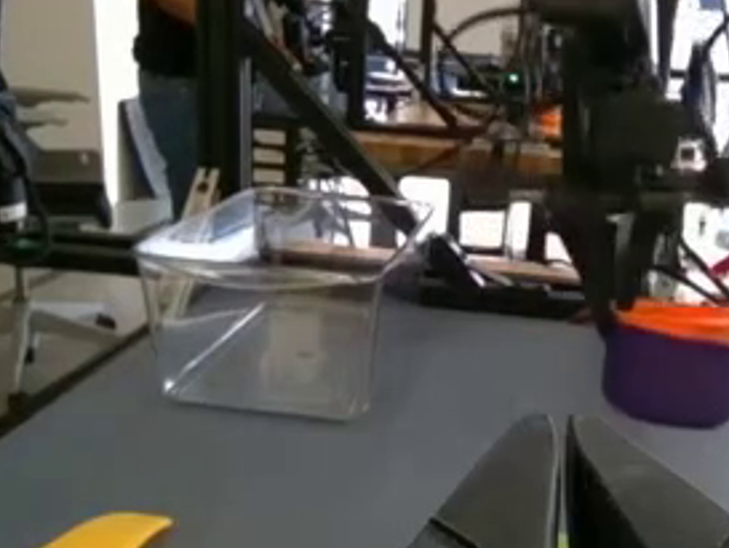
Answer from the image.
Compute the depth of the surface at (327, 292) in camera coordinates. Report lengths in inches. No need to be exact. 20 inches
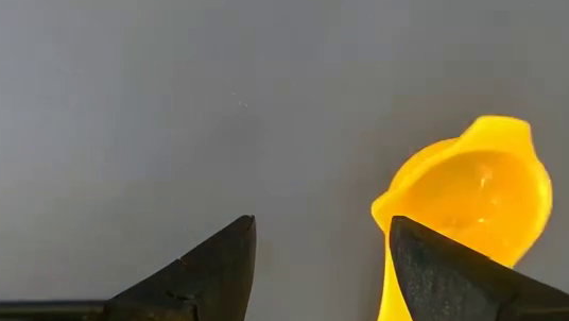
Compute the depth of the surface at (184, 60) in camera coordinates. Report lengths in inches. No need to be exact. 5 inches
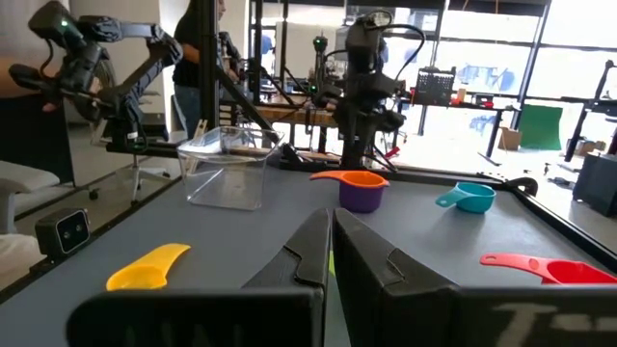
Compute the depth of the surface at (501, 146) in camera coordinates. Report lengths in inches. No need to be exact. 156 inches
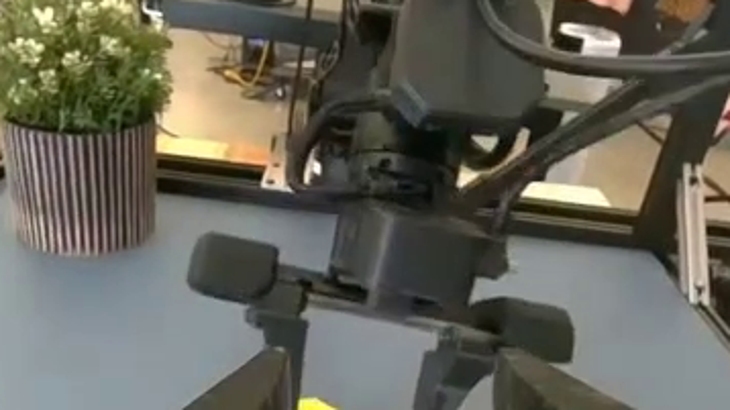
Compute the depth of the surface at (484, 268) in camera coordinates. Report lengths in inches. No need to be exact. 11 inches
